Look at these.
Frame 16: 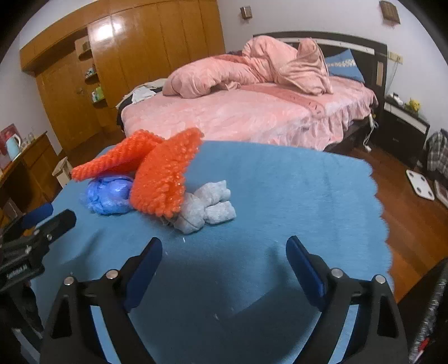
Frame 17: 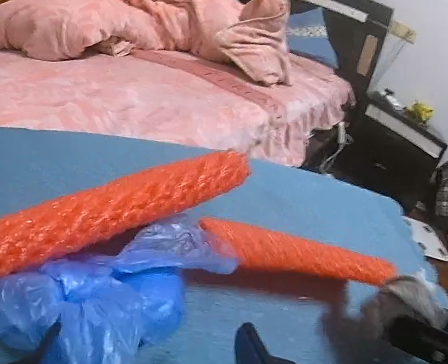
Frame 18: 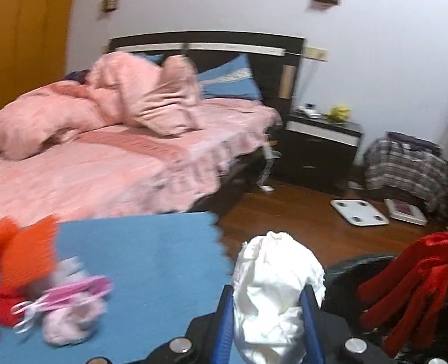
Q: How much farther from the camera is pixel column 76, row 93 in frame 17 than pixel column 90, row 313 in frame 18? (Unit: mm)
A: 356 mm
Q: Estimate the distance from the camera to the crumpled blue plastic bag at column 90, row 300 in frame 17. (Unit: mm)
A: about 129 mm
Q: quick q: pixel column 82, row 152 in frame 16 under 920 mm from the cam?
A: no
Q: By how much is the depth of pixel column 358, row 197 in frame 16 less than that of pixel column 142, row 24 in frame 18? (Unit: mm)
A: 2196 mm
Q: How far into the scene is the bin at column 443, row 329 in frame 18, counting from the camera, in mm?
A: about 271 mm
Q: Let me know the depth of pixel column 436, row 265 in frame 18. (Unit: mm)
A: about 148 mm
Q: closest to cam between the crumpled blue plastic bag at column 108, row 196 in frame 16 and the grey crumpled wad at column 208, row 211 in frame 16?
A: the grey crumpled wad
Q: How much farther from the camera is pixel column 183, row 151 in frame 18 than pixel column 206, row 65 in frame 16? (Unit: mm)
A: 284 mm
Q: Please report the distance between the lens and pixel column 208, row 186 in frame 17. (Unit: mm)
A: about 199 mm
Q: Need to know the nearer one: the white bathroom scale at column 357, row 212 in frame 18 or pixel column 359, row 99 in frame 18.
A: the white bathroom scale at column 357, row 212 in frame 18
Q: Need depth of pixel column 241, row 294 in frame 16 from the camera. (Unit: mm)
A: about 115 mm
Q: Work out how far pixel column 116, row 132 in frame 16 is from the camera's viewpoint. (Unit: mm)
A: about 2238 mm
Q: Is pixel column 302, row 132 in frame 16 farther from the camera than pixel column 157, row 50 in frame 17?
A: no
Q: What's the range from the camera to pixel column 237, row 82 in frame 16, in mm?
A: about 822 mm
